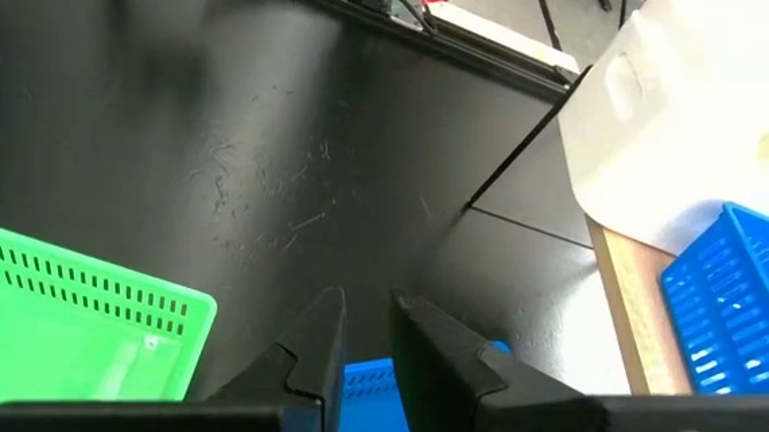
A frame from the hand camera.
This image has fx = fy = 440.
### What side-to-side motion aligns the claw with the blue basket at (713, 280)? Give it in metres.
0.193m to the right, roughly.

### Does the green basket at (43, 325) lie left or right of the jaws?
Left!

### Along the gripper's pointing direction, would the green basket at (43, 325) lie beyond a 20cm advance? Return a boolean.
False

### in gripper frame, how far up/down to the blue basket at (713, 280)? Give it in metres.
Shift 0.047m down.

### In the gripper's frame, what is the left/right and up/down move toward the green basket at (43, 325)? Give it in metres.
Go 0.196m to the left and 0.092m down.

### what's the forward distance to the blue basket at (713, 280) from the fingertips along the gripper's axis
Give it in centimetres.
It's 11.6cm.

